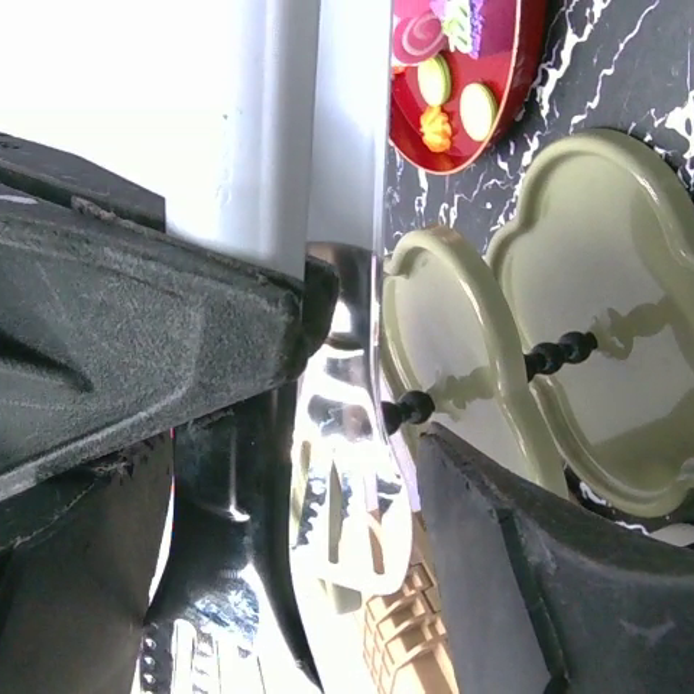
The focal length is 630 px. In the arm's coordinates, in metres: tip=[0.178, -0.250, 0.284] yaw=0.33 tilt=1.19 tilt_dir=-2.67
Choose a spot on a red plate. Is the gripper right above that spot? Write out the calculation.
Red plate: at (519, 64)
Spot straight below the gripper: right of the picture
Gap right in the picture ≈ -0.247 m
Gap up in the picture ≈ -0.115 m
Picture right, in the arm's axes = (cos(yaw), sin(yaw)) = (cos(0.33), sin(0.33)) = (0.946, 0.324)
Picture up, in the arm's axes = (-sin(yaw), cos(yaw)) = (-0.324, 0.946)
Move = gap right * picture right + gap up * picture up = -0.247 * (0.946, 0.324) + (-0.115) * (-0.324, 0.946) = (-0.196, -0.189) m
Goal = tip + move = (0.178, -0.250) + (-0.196, -0.189) = (-0.018, -0.439) m
Distance to move = sqrt((-0.196)^2 + (-0.189)^2) = 0.272 m
Lined up (within 0.02 m)? 0.272 >= 0.02, so no
